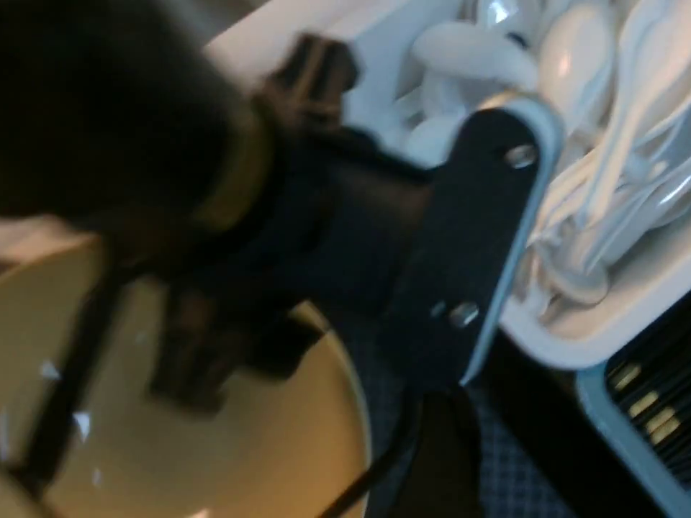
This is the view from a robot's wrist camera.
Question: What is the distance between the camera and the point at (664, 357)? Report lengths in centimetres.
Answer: 41.0 centimetres

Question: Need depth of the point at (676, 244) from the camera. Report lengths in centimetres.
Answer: 36.6 centimetres

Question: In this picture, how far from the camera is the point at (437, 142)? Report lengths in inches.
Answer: 14.9 inches

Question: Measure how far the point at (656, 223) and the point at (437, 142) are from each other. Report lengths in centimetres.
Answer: 14.1 centimetres

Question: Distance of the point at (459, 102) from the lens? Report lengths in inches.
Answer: 15.5 inches

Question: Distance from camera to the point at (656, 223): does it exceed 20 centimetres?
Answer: yep

